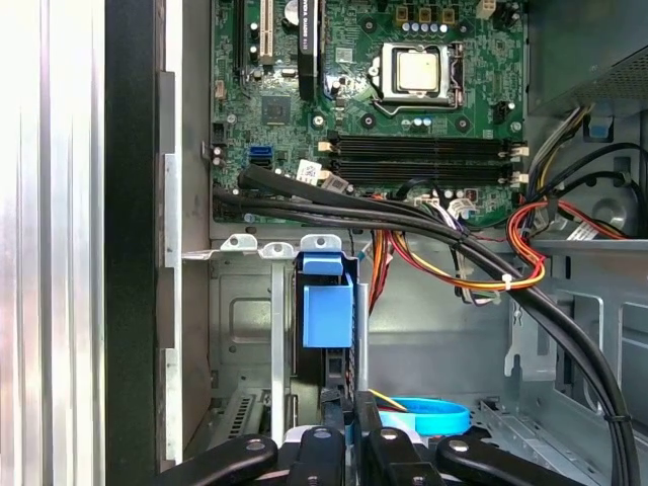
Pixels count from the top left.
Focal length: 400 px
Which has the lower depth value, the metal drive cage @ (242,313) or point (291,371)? point (291,371)
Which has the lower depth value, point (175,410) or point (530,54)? point (175,410)
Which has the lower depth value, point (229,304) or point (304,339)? point (304,339)
